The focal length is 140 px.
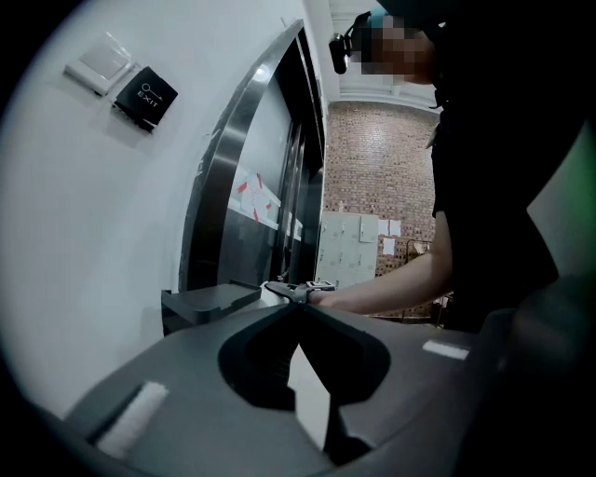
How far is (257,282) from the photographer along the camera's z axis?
871 mm
